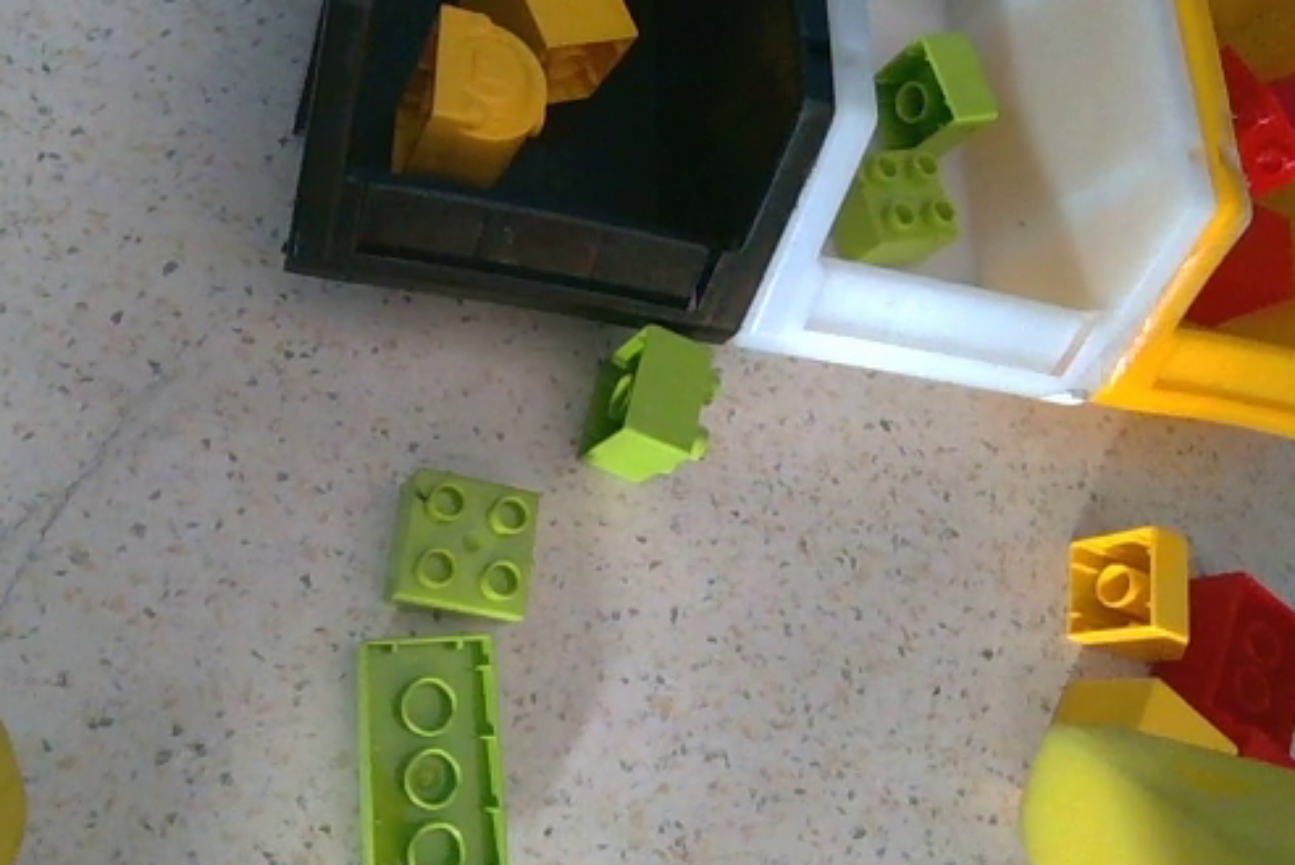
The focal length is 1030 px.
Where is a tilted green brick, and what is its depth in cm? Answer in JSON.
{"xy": [650, 403], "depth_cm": 25.8}
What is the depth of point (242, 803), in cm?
23.0
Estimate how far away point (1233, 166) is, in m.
0.28
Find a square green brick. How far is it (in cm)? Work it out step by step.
Location: (466, 545)
Edge pixels: (391, 533), (534, 555)
Apparent size = sqrt((534 - 391)**2 + (555 - 533)**2) = 145 px
Real size ~ 3.5 cm
Depth = focal length * real size / apparent size = 1030 * 3.5 / 145 = 24.9 cm
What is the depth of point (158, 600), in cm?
23.8
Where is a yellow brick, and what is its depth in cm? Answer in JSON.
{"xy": [1128, 584], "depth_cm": 31.1}
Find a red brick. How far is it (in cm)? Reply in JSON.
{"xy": [1241, 653], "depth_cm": 30.7}
